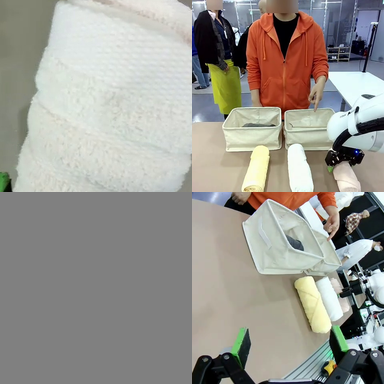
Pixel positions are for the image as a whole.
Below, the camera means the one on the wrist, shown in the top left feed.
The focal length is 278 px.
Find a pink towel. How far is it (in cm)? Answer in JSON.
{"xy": [124, 130], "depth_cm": 8.4}
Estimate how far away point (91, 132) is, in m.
0.086
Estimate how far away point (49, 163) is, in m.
0.093
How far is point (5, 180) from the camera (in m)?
0.127
